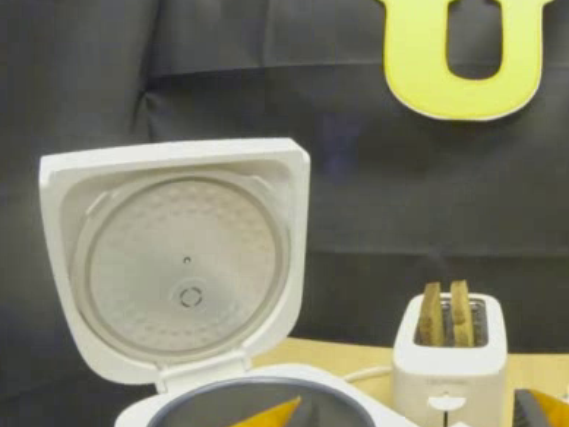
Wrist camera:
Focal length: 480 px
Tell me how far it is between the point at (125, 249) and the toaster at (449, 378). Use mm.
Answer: Approximately 378 mm
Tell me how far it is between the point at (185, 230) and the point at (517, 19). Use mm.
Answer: Approximately 753 mm
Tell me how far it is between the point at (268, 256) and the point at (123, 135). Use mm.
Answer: Approximately 657 mm
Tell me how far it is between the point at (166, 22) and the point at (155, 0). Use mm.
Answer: Approximately 75 mm
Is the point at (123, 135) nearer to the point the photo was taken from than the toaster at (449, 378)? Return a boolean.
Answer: False
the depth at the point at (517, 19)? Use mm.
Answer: Approximately 743 mm
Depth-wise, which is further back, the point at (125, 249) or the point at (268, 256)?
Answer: The point at (268, 256)
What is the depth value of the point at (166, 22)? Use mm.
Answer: Approximately 1024 mm
